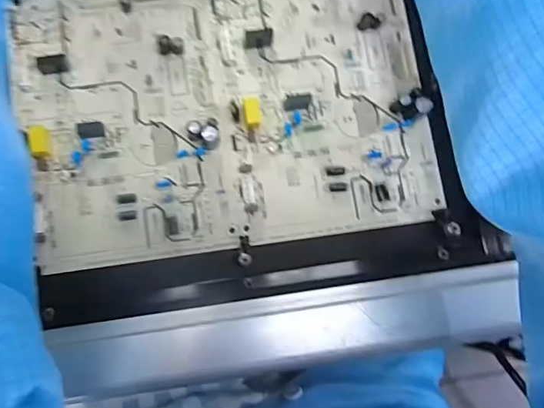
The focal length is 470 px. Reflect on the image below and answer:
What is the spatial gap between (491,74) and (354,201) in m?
0.14

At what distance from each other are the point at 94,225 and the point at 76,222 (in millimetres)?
13

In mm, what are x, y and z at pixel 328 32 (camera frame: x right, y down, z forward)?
(40, -126, 356)

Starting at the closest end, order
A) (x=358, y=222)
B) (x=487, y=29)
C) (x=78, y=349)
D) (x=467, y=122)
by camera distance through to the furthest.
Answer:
(x=487, y=29)
(x=467, y=122)
(x=78, y=349)
(x=358, y=222)

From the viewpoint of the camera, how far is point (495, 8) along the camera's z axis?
0.20 meters

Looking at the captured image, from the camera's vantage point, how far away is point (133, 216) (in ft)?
1.04

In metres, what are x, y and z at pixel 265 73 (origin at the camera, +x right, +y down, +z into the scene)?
(-0.005, -0.095, 0.347)

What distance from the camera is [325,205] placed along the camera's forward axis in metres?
0.34

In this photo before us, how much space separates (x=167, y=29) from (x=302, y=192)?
6.06 inches

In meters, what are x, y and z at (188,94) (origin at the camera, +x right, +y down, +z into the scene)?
(-0.060, -0.079, 0.336)

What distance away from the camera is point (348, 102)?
35.1 centimetres

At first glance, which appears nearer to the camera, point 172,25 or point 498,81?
point 498,81

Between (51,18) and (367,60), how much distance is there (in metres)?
0.23

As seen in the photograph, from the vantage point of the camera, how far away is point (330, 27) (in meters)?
0.36

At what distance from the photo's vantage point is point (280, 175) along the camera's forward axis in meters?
0.34

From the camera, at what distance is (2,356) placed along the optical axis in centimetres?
14.2

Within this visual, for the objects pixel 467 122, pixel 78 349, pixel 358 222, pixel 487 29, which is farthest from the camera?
pixel 358 222

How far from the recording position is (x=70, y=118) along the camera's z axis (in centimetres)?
32.2

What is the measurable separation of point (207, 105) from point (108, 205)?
0.10 m

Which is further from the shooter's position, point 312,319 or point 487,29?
point 312,319

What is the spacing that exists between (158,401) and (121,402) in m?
0.04

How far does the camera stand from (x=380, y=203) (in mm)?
343
